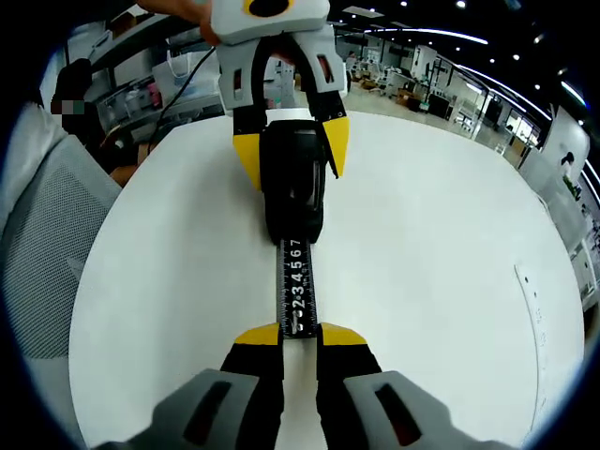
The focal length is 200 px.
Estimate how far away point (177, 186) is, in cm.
21.6
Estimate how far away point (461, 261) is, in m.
0.161
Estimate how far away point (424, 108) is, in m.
3.144
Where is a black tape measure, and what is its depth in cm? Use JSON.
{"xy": [298, 322], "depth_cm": 11.6}
